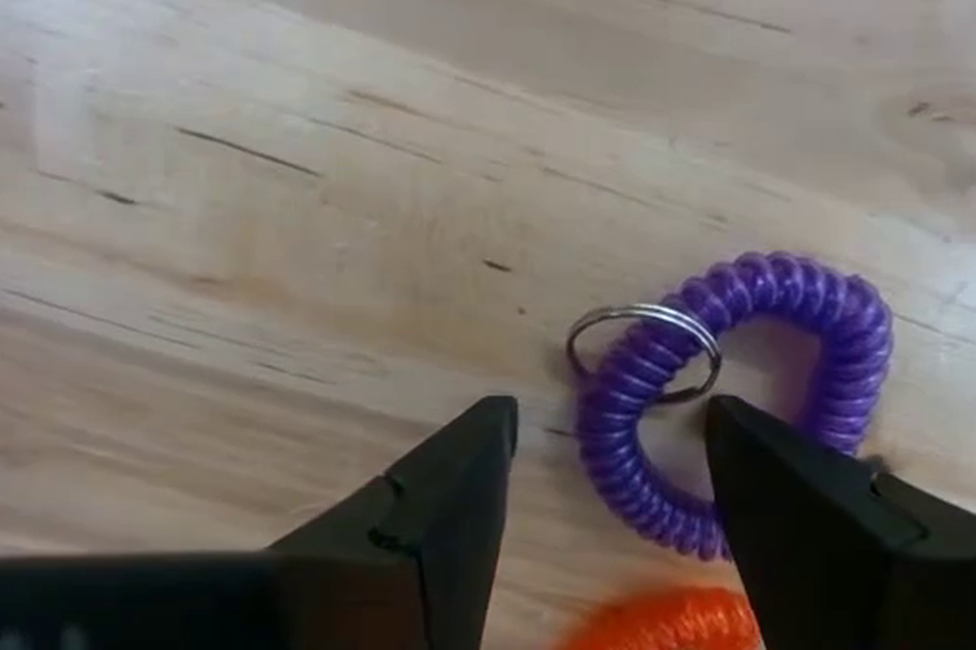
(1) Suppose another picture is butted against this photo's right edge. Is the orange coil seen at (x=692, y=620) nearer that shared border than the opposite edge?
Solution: yes
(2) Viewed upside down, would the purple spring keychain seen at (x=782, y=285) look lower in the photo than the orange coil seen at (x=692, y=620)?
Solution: yes
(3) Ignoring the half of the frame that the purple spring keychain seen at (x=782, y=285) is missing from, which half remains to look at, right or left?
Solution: right
